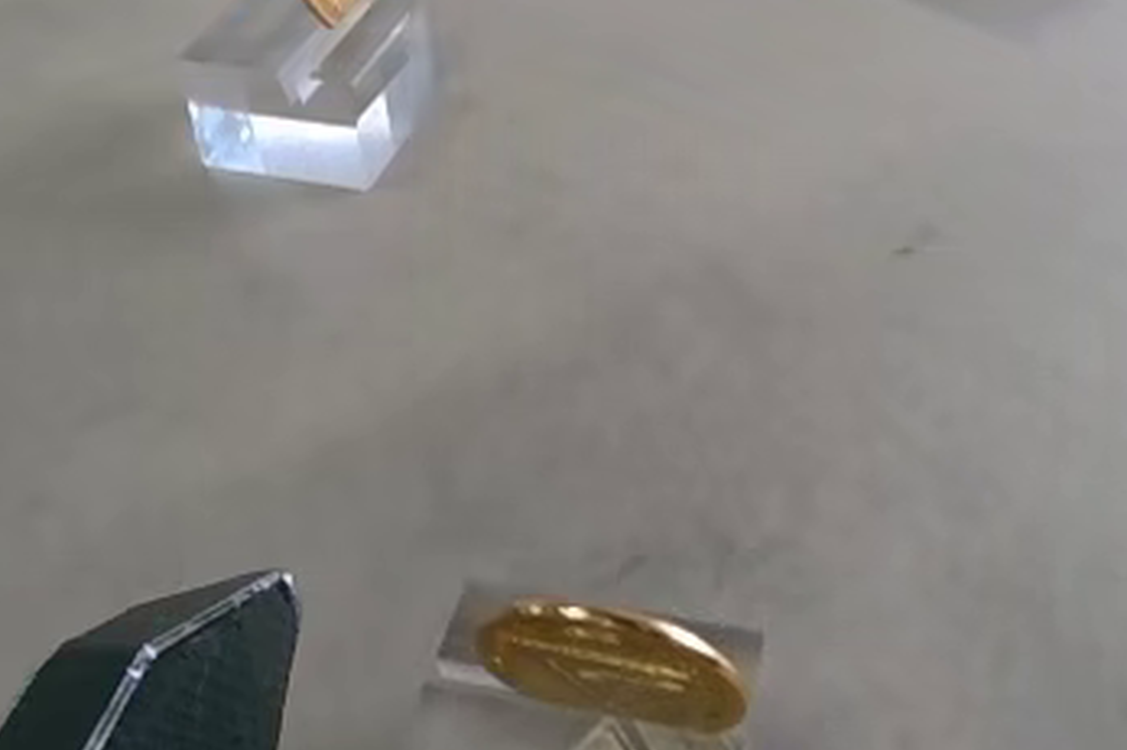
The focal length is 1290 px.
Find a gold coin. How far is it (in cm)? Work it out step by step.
Location: (579, 657)
Endpoints: (478, 636), (742, 687)
Span in pixels = √((742 - 478)² + (687 - 636)²) = 269 px
Actual span ≈ 2.5 cm
Distance = focal length · actual span / span in pixels = 1290 · 2.5 / 269 = 12.0 cm
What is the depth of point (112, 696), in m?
0.073
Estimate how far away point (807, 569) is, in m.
0.151
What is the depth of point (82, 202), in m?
0.202
